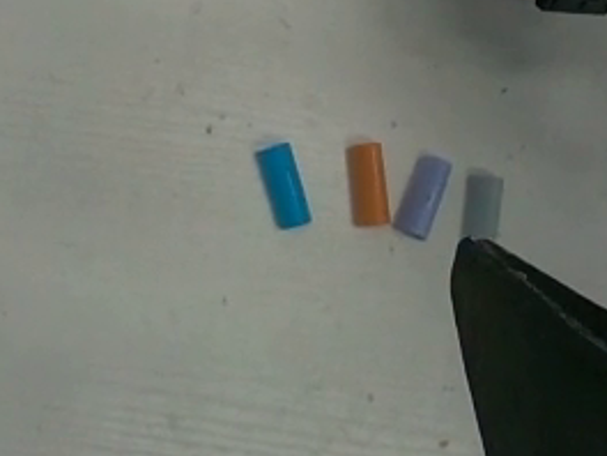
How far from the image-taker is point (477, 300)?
5.52 inches

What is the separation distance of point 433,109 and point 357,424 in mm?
121

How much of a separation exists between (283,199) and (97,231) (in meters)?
0.067

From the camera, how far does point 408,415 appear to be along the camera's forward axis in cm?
34.4

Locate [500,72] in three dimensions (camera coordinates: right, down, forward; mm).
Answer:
(77, -61, 353)

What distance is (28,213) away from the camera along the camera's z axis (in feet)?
1.014

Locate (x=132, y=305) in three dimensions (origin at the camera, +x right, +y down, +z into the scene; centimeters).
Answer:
(-6.0, 2.7, 31.8)

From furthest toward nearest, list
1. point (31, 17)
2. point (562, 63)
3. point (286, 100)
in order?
point (562, 63) > point (286, 100) > point (31, 17)

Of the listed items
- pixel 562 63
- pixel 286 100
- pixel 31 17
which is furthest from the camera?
pixel 562 63

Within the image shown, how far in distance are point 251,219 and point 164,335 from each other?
5.1cm

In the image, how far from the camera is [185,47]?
0.322 meters

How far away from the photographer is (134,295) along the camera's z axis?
31.9 centimetres

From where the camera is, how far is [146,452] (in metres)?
0.320

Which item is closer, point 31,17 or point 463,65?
point 31,17

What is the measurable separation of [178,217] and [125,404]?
2.64 inches

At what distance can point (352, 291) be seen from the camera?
339 millimetres

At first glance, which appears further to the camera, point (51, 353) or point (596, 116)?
point (596, 116)

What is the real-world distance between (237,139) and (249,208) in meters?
0.025

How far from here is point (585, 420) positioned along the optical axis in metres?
0.102

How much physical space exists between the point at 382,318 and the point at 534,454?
0.734 ft

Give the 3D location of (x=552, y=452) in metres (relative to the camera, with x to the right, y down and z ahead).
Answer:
(0.030, 0.026, 0.113)

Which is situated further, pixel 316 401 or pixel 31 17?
pixel 316 401

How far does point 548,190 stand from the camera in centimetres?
35.8
